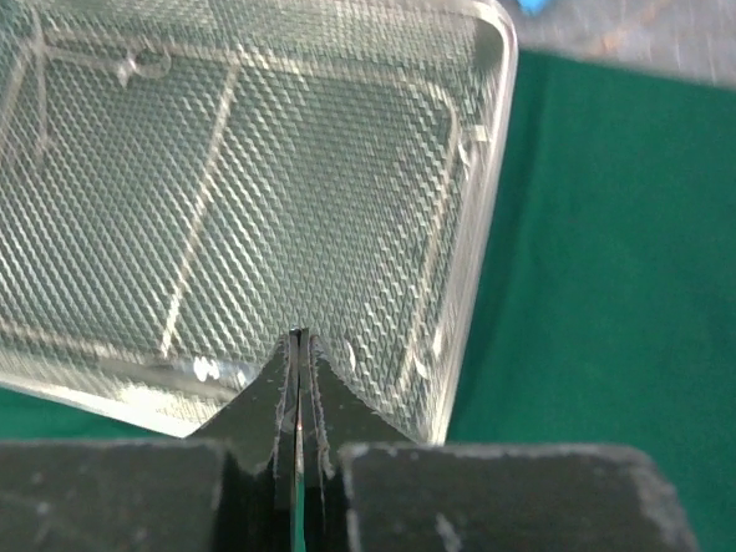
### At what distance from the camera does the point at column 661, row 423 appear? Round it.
Its depth is about 32 centimetres.

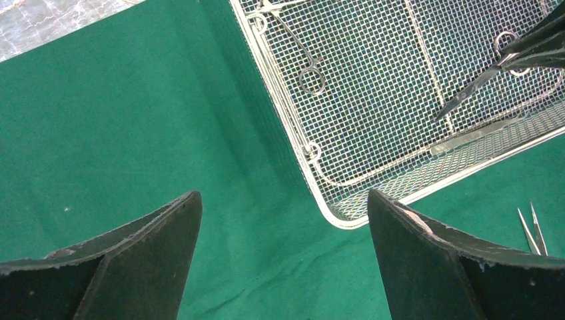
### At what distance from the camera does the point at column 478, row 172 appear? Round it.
Its depth is about 32 centimetres.

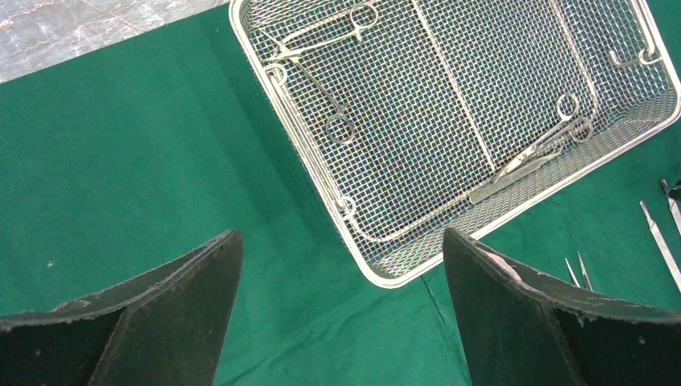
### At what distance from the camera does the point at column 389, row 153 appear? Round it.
Its depth is about 33 centimetres.

